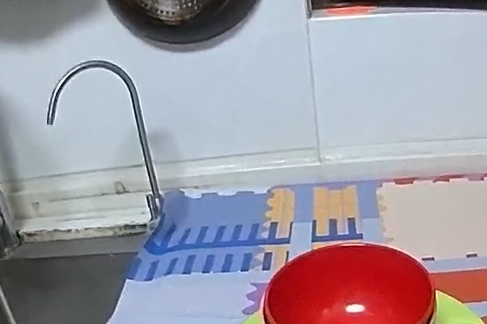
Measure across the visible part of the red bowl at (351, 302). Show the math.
True size ≈ 12.2 cm
Edge pixels: (263, 303), (435, 303)
Size in the image = 435 − 263 = 172 px
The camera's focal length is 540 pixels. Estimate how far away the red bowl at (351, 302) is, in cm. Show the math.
Distance = focal length × true size / size in the image = 540 × 12.2 / 172 = 38.3 cm
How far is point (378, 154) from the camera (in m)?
0.759
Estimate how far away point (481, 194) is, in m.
0.698
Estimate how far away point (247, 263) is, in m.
0.607
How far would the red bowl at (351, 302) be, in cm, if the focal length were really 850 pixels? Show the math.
Distance = focal length × true size / size in the image = 850 × 12.2 / 172 = 60.3 cm
